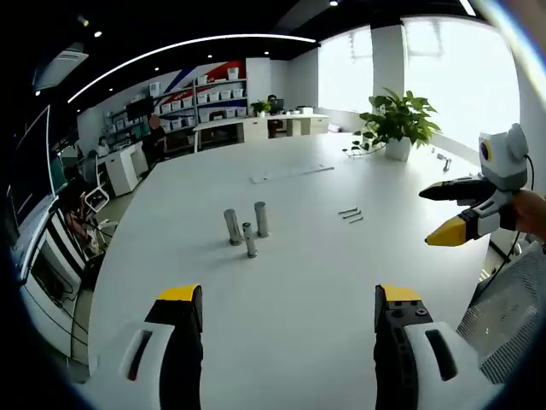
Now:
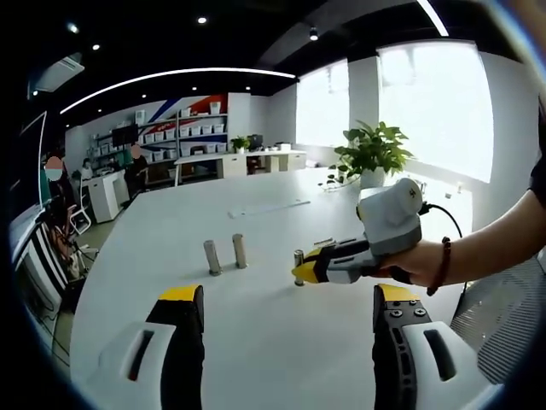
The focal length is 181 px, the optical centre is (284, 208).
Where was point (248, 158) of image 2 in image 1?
[269, 121]
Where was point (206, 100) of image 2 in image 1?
[222, 66]
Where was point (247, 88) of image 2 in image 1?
[266, 53]
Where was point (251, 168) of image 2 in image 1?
[272, 132]
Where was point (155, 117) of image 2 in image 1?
[171, 87]
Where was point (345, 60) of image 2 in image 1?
[367, 26]
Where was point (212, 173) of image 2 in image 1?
[233, 138]
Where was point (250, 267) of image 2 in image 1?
[272, 236]
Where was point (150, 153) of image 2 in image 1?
[168, 122]
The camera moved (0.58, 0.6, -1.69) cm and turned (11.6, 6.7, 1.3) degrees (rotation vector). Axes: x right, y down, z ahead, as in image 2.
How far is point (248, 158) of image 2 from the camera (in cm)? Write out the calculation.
In image 1: (269, 121)
Lens distortion: too large to triangulate
Depth ≈ 389.9 cm
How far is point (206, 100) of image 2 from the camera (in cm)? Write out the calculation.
In image 1: (222, 66)
Lens distortion: too large to triangulate
Depth ≈ 435.5 cm
